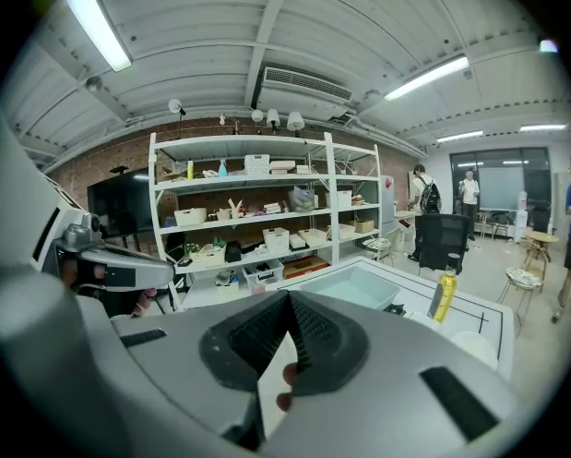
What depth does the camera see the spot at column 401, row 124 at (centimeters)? 227.8 centimeters, roughly.
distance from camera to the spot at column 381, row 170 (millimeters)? Around 2890 millimeters.
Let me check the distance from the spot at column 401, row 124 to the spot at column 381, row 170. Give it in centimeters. About 133.7 centimeters.
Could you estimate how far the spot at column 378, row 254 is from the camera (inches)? Looks like 87.5 inches.
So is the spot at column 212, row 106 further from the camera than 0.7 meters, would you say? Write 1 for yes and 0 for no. 1
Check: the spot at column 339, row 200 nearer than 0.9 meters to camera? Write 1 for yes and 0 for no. 0
